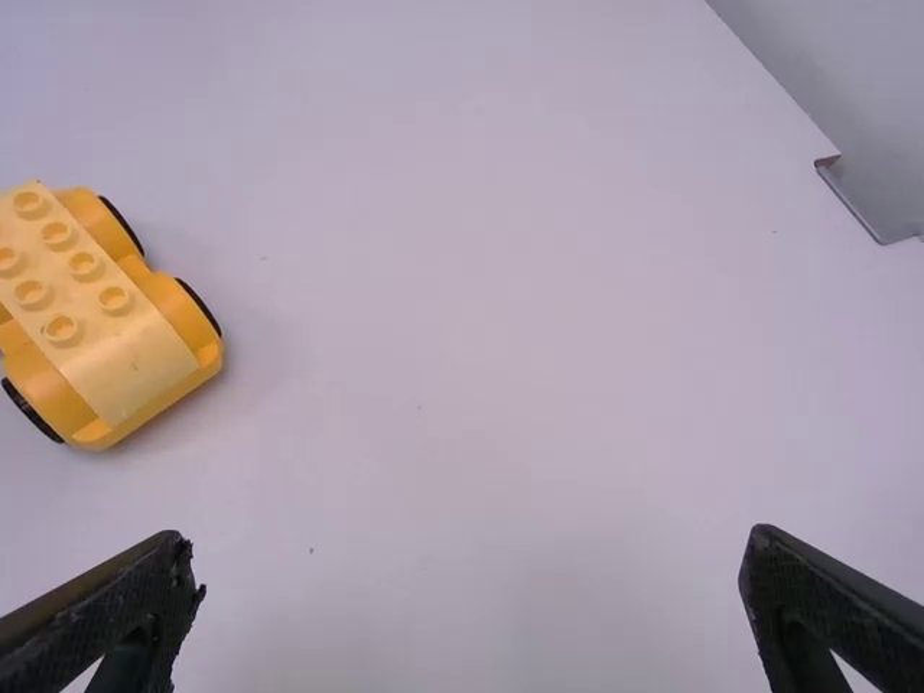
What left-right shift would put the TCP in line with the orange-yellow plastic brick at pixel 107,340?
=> It's 10.7 cm to the left.
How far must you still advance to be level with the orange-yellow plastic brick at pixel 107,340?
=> Around 8.1 cm forward.
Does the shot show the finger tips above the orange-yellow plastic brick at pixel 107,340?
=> No.
